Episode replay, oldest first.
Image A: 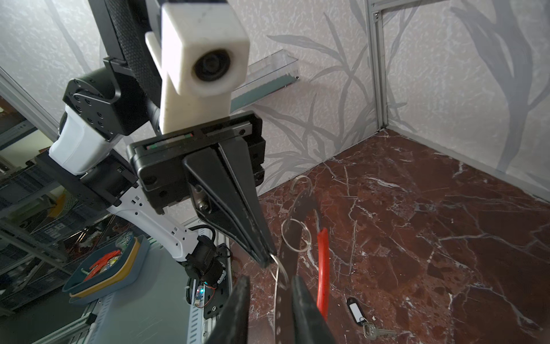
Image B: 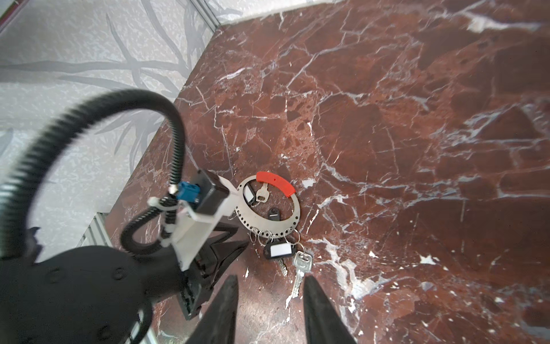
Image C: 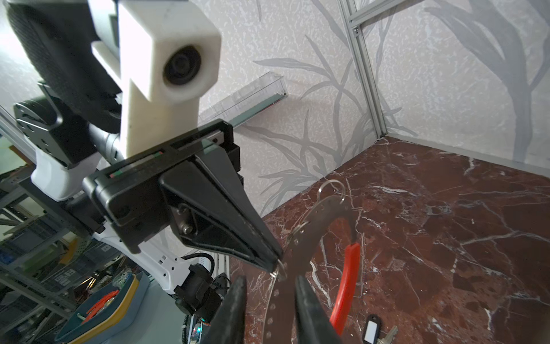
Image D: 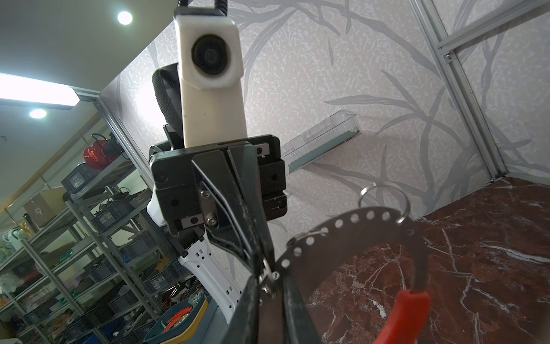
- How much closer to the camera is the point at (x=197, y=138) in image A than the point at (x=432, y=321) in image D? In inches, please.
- 9.0in.
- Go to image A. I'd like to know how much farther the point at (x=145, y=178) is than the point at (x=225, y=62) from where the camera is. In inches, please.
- 1.3in.
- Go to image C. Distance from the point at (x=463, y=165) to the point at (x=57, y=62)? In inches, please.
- 27.9in.
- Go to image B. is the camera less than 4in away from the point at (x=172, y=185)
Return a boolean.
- False
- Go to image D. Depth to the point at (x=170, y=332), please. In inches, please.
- 27.3in.
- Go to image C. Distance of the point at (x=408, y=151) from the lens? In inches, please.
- 24.1in.
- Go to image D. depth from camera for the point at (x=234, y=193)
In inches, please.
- 4.2in.
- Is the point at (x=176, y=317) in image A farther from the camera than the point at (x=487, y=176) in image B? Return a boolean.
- True
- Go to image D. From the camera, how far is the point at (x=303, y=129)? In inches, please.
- 26.4in.
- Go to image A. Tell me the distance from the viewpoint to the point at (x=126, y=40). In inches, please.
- 5.9in.
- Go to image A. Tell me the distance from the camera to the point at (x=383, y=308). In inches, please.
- 14.7in.
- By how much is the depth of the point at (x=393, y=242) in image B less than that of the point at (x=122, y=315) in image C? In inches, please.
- 15.9in.
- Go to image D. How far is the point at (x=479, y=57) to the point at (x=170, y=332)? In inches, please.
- 47.8in.
